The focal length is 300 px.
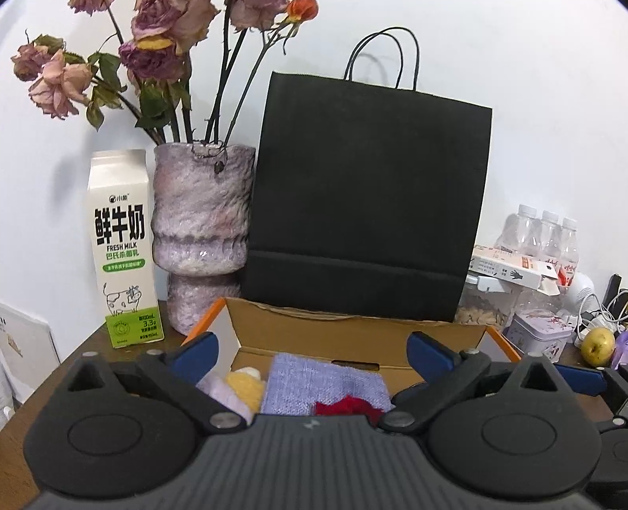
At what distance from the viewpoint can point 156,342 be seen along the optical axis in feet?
1.066

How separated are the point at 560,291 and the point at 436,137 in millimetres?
385

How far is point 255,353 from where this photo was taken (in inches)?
13.21

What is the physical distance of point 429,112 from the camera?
10.65 inches

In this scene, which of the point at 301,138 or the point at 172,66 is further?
the point at 301,138

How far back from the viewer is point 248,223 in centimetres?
33.7

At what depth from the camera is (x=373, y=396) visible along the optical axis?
0.210 m

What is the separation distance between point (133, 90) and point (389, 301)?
0.420 m

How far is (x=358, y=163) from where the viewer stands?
0.959ft

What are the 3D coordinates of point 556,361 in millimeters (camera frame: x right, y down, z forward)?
(402, 172, 340)

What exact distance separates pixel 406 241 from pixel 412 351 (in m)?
0.196

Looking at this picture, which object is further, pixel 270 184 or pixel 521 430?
pixel 270 184

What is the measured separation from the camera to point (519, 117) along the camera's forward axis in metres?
0.360

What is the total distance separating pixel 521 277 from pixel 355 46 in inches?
15.08

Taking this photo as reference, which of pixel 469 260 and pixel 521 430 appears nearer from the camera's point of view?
pixel 521 430

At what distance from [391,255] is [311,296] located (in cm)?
9.9

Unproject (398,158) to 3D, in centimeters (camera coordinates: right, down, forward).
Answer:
(8.7, -10.1, 28.7)

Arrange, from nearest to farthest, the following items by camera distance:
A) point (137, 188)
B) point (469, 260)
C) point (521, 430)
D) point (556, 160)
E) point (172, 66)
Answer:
point (521, 430), point (172, 66), point (137, 188), point (469, 260), point (556, 160)

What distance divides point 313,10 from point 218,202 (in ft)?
0.691

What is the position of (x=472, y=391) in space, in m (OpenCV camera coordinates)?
(0.049, 0.042, 0.075)

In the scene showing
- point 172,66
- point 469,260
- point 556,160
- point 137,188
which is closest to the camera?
point 172,66

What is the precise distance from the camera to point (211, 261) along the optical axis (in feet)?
1.019

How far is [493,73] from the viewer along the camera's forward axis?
341mm
